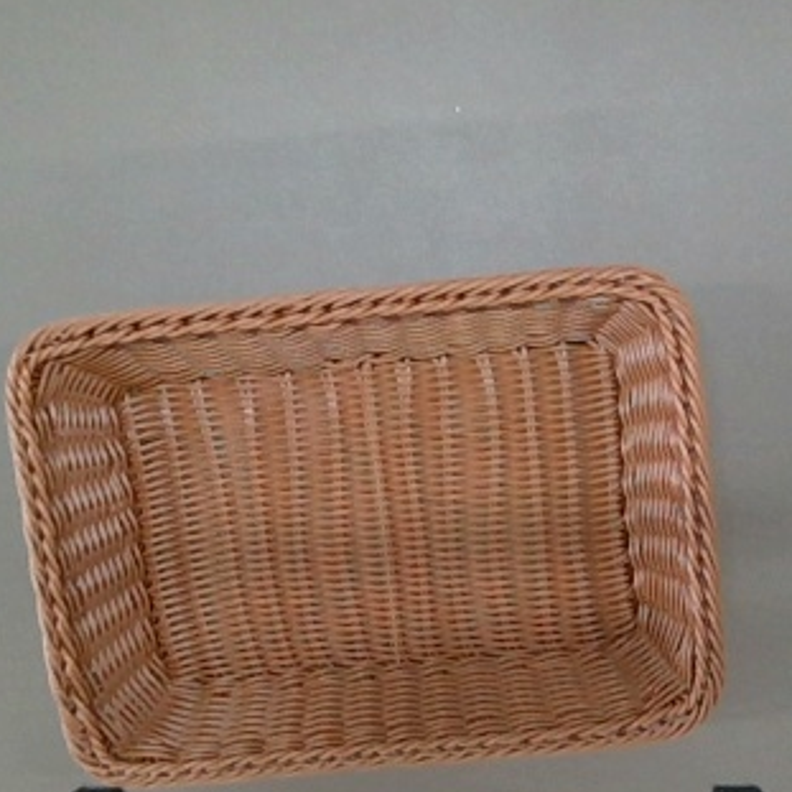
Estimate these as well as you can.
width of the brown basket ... 24.1 centimeters
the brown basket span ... 34.3 centimeters
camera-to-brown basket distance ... 48.2 centimeters
